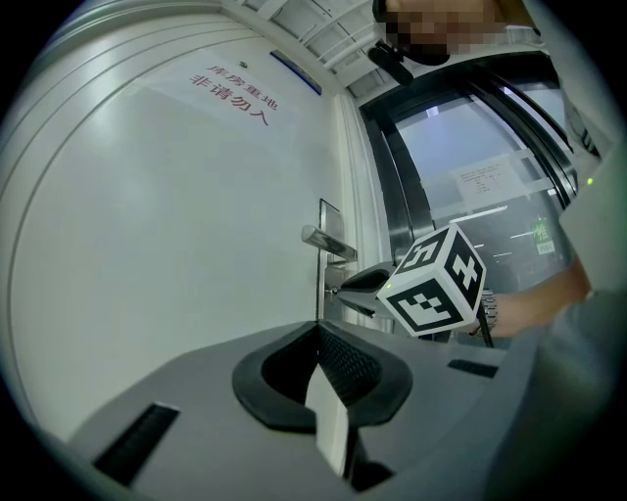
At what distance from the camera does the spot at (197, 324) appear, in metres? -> That's 0.121 m.
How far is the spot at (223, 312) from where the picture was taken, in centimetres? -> I'd say 14.5 cm.
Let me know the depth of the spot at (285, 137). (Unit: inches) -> 10.4 in from the camera.
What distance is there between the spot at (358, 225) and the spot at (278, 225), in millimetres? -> Approximately 206 mm.
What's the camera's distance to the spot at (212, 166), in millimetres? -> Its depth is about 156 mm.
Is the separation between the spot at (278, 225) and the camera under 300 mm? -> Yes
